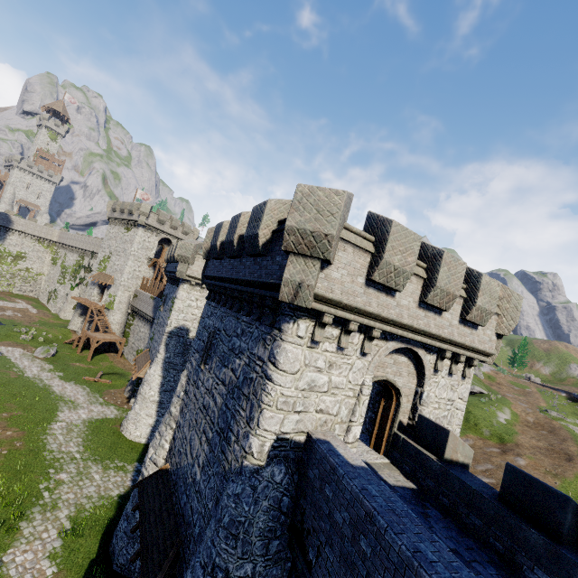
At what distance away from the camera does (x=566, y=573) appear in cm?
574

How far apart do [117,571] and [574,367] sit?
95620mm

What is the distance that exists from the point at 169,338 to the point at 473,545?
77.7 feet

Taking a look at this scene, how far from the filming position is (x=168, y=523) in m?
10.7

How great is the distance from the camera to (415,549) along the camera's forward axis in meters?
4.76

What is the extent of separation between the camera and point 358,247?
8.34 metres

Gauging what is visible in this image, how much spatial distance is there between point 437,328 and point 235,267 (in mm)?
8074

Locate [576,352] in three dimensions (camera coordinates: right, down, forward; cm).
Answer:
(7689, 1702, 7725)

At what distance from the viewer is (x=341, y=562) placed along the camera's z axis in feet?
19.3

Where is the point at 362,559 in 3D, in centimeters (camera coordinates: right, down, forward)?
(138, 508, 543)

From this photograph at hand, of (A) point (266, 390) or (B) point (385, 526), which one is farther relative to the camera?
(A) point (266, 390)

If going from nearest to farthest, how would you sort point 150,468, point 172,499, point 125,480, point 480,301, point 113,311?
point 480,301
point 172,499
point 150,468
point 125,480
point 113,311

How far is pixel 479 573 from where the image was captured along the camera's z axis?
6.14m

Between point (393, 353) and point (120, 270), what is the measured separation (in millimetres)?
46460

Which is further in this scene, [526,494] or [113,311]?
[113,311]

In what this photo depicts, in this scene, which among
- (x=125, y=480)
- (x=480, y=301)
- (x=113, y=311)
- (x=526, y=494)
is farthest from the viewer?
(x=113, y=311)

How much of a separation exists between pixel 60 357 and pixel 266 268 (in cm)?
4056

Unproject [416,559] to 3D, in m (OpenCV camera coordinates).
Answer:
(2.01, 4.26, 4.55)

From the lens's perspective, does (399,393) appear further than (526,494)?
Yes

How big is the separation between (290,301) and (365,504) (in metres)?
4.68

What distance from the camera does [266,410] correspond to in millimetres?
7996

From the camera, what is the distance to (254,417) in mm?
8250

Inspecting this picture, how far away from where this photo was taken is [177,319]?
25469mm
